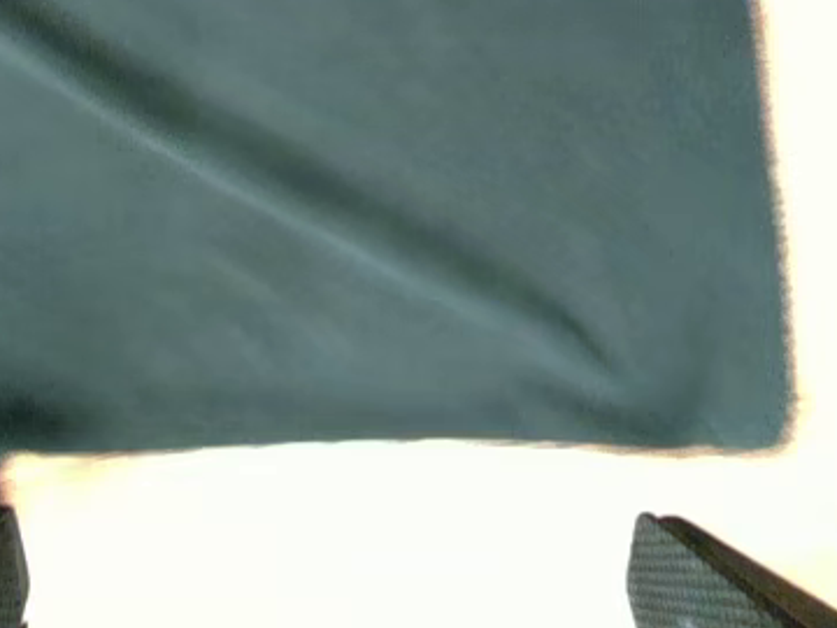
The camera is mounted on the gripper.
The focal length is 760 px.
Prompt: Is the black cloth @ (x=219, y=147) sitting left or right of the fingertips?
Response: Left.

